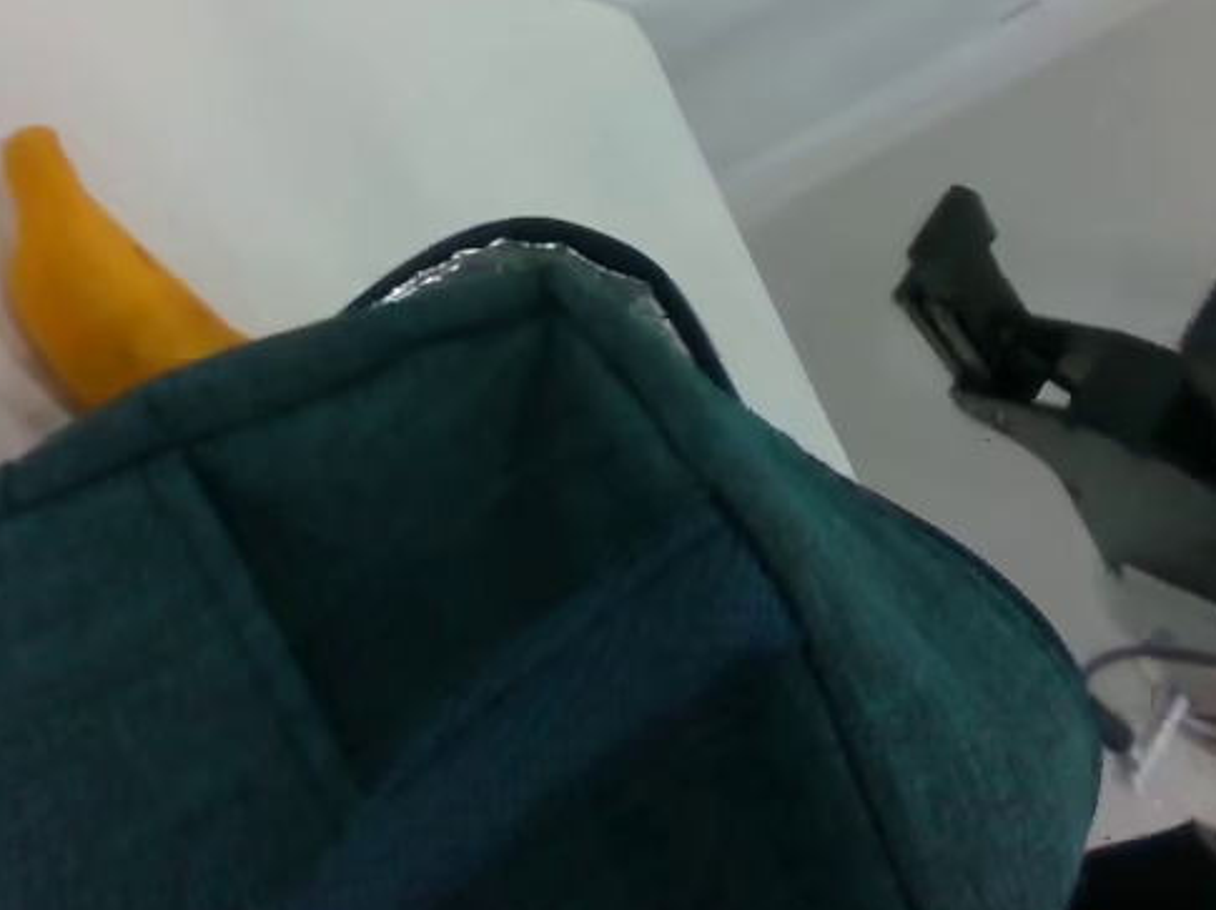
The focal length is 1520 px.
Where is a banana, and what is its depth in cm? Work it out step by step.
Location: (96, 304)
Opposite edges: (26, 333), (129, 237)
Span in the image = sqrt((129 - 26)^2 + (333 - 237)^2) = 141 px
Physical span ≈ 3.4 cm
Distance from the camera = focal length * physical span / span in the image = 1520 * 3.4 / 141 = 36.7 cm
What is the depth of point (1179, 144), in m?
1.571
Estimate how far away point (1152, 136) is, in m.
1.581
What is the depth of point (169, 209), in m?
0.454
